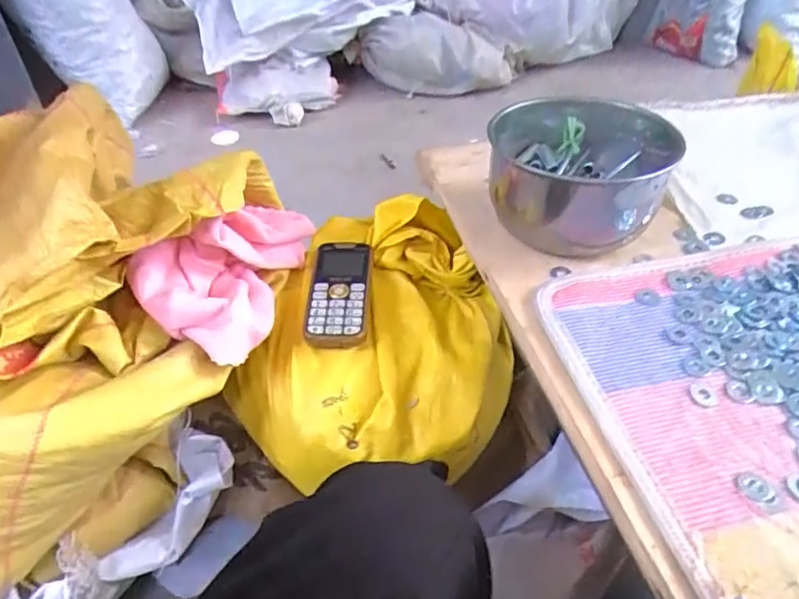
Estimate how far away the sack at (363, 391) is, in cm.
55.8
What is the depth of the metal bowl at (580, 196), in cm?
54.3
